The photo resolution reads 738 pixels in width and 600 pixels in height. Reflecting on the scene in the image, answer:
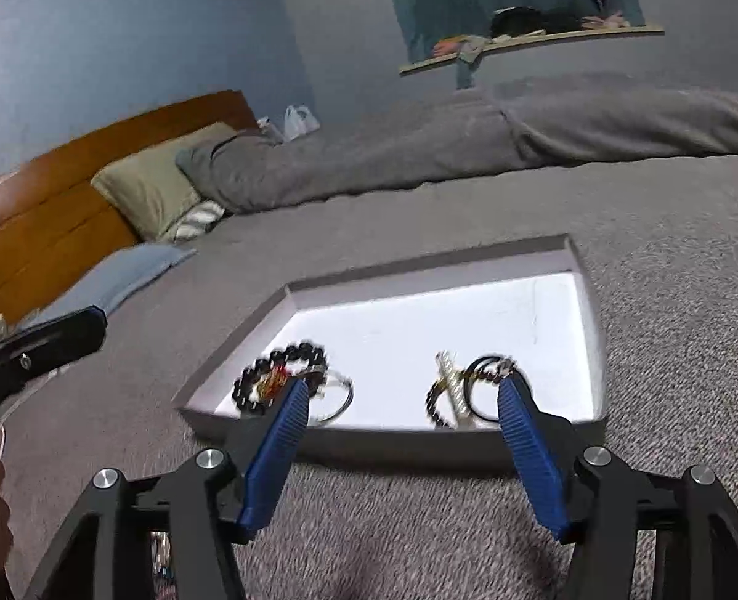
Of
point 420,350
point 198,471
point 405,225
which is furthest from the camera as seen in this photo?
point 405,225

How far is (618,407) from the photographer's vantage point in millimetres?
161

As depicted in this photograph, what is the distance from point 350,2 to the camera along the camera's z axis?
186.6 cm

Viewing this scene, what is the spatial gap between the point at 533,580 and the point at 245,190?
1.164 metres

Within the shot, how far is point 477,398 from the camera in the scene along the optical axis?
0.685 ft

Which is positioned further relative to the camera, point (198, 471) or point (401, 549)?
point (401, 549)

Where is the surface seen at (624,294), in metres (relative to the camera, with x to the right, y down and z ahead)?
(0.189, -0.003, 0.236)

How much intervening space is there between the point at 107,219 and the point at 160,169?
274mm

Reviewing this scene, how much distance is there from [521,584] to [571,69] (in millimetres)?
2274

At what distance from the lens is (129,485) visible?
6.6 centimetres

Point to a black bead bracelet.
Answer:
(281, 361)

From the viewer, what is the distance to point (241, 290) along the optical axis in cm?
54.8

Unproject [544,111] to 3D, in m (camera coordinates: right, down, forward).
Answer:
(0.314, -0.343, 0.574)

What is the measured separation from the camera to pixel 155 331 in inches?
20.93

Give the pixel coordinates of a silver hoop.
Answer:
[340,401]

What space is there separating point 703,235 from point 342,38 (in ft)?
8.105

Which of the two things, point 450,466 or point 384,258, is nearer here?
point 450,466

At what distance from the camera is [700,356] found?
6.14 inches

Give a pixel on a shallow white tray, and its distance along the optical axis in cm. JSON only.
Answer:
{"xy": [588, 317], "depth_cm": 20.8}

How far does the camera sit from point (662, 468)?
0.392 ft
